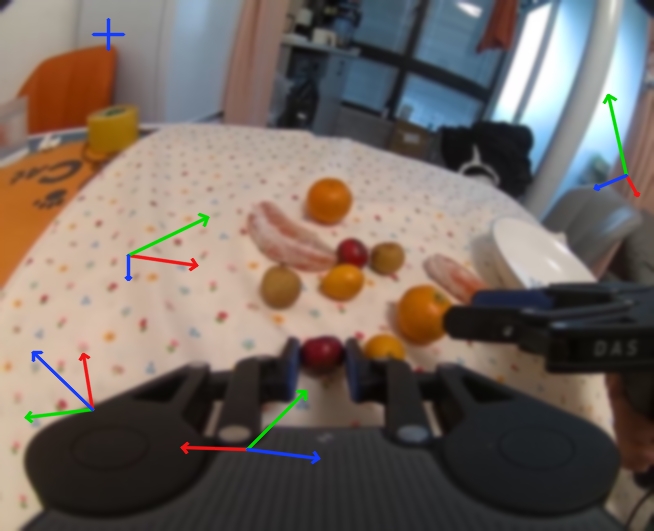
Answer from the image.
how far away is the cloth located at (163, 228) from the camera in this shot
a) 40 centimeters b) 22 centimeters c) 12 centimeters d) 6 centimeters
b
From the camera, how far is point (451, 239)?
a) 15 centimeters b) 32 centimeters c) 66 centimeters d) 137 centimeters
b
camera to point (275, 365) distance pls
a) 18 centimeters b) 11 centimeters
b
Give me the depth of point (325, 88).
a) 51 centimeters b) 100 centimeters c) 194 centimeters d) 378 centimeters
c
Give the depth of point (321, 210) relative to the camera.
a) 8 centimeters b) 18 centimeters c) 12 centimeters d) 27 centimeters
d
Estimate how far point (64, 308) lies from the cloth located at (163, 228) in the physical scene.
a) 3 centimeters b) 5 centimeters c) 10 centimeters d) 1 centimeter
c
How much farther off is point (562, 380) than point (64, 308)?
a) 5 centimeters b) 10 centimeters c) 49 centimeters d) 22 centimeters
a
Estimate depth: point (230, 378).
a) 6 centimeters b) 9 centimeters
b
